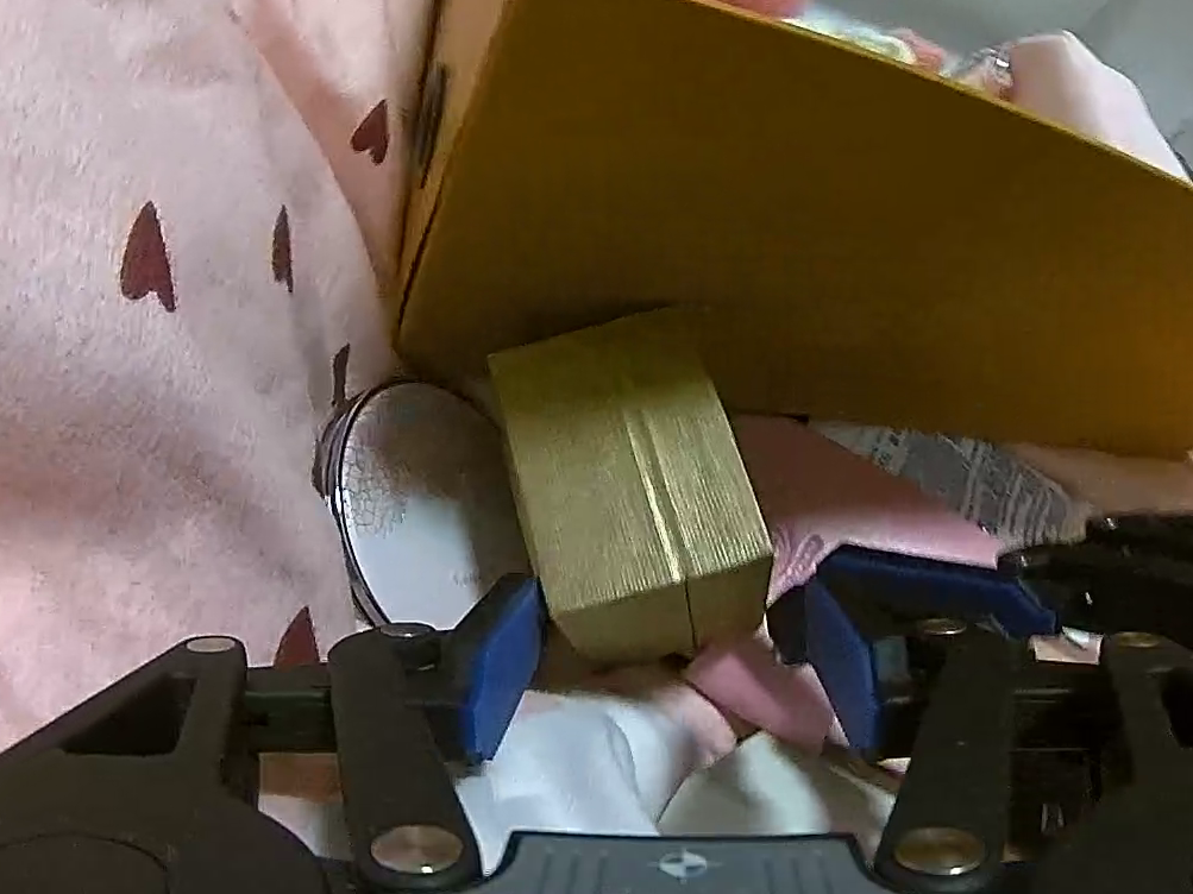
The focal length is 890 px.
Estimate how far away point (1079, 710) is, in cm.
8.9
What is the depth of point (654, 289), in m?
0.183
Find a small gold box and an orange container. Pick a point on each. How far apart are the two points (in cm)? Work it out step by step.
Small gold box: at (636, 485), depth: about 15.9 cm
Orange container: at (856, 230), depth: about 17.0 cm
Offset across the image: about 6.4 cm
Depth offset = 17.0 - 15.9 = 1.1 cm
Straight-line distance = sqrt(offset across the image^2 + depth offset^2) = sqrt(6.4^2 + 1.1^2) = 6.5 cm
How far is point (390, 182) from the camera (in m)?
0.199
